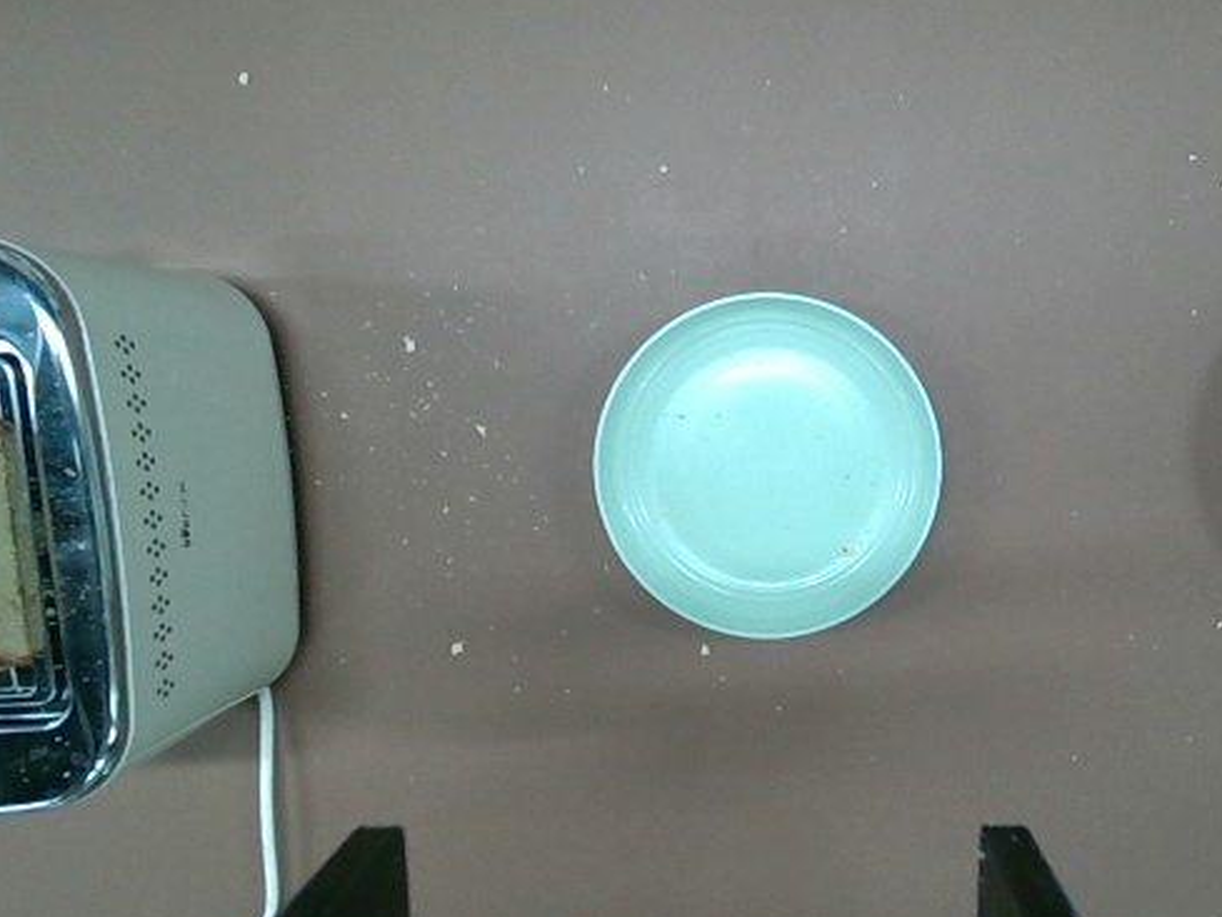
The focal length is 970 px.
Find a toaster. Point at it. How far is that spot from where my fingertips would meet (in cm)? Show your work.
Where the fingertips would meet: at (696, 846), depth ≈ 16.4 cm
Toaster: at (131, 376), depth ≈ 42.9 cm
Forward = object depth - fingertip depth = 42.9 - 16.4 = 26.5 cm
Right of the fingertips ≈ -26.9 cm
Down from the fingertips ≈ -10.9 cm
Total distance = sqrt(forward^2 + right^2 + down^2) = sqrt(26.5^2 + (-26.9)^2 + (-10.9)^2) = 39.3 cm
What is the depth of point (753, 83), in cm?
55.2
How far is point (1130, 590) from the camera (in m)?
0.582
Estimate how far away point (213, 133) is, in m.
0.558
